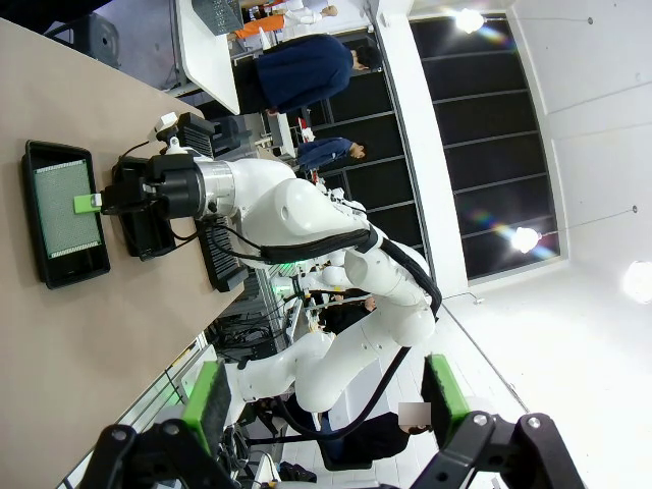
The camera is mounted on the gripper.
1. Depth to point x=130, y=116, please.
64.7 cm
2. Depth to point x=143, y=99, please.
70.3 cm
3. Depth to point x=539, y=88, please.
502.7 cm
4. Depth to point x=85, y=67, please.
49.1 cm
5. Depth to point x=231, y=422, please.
96.3 cm
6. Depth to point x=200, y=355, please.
102.2 cm
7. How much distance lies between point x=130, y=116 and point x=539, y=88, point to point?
639.7 cm
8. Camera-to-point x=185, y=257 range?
81.9 cm
